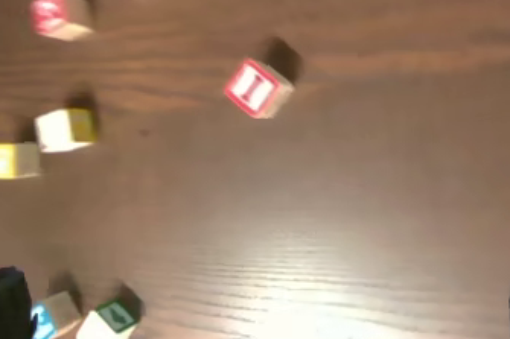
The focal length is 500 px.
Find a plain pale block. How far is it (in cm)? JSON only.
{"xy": [66, 133], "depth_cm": 39.7}
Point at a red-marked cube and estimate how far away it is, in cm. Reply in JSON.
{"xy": [60, 9], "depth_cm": 39.9}
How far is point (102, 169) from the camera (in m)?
0.421
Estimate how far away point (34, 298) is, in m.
0.454
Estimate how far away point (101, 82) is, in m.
0.421
